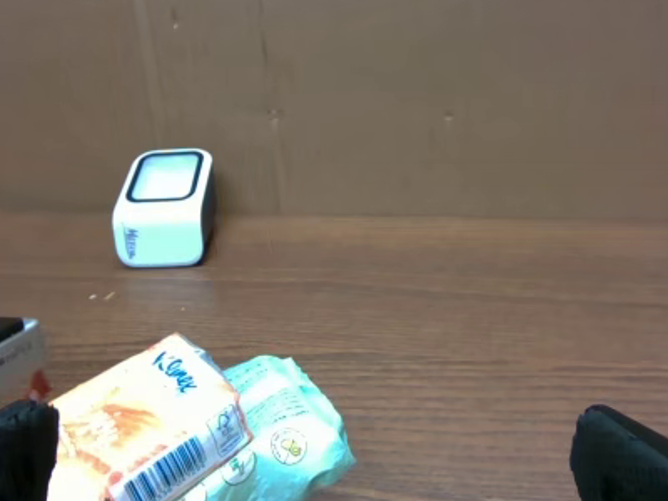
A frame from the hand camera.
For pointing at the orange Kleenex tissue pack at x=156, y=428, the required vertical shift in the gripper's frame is down.
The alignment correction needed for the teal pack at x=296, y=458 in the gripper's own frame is 7mm left and 78mm down.
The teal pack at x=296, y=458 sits 103mm from the gripper's fingertips.
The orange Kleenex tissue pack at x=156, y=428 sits 102mm from the gripper's fingertips.
